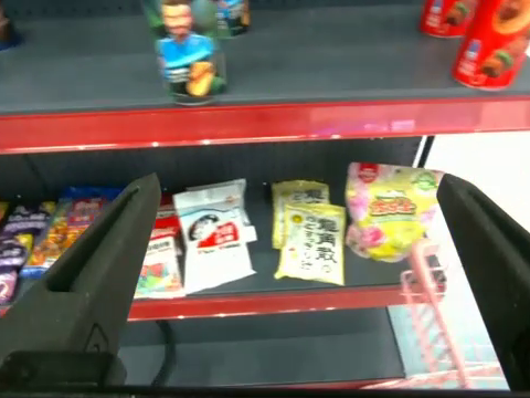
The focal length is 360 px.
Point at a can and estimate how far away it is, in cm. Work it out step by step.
Location: (502, 29)
Endpoints: (471, 25), (525, 51)
Span in the image = √((525 − 471)² + (51 − 25)²) = 60 px
Actual span ≈ 6.3 cm
Distance = focal length × actual span / span in the image = 360 × 6.3 / 60 = 37.8 cm
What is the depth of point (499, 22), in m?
0.366
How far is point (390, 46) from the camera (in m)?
0.498
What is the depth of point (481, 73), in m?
0.405
